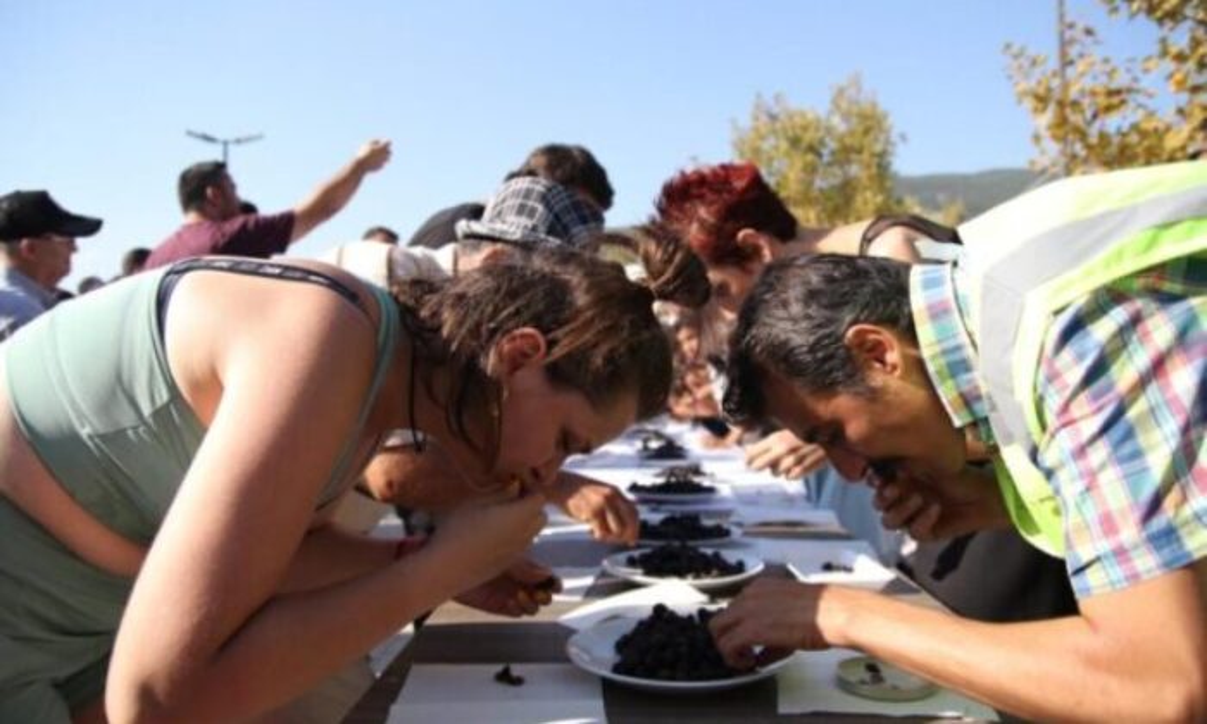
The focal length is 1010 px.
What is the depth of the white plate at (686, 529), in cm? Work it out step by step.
Endpoints: (639, 533), (733, 533)
Physical size: about 26.3 cm
Size in the image = 733 - 639 = 94 px
Depth = focal length * physical size / size in the image = 1010 * 26.3 / 94 = 282.6 cm
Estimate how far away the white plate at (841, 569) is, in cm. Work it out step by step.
Endpoints: (786, 564), (896, 573)
Physical size: about 27.3 cm
Size in the image = sqrt((896 - 786)^2 + (573 - 564)^2) = 110 px
Depth = focal length * physical size / size in the image = 1010 * 27.3 / 110 = 250.7 cm
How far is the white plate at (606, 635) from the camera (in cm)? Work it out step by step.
Endpoints: (566, 653), (791, 655)
Physical size: about 38.8 cm
Size in the image = sqrt((791 - 566)^2 + (655 - 653)^2) = 225 px
Depth = focal length * physical size / size in the image = 1010 * 38.8 / 225 = 174.2 cm
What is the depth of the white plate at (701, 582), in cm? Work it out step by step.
Endpoints: (601, 566), (765, 566)
Physical size: about 38.8 cm
Size in the image = 765 - 601 = 164 px
Depth = focal length * physical size / size in the image = 1010 * 38.8 / 164 = 239.0 cm
